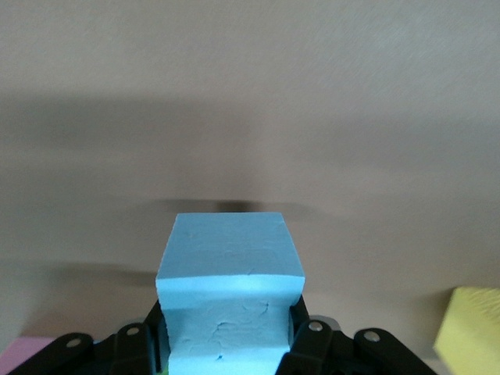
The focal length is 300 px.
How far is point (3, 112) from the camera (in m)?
0.188
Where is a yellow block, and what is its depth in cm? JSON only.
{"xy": [467, 341], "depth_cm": 22.1}
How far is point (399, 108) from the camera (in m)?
0.189
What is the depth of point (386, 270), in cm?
22.9
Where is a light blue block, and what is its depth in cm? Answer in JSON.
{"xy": [230, 279], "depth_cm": 12.6}
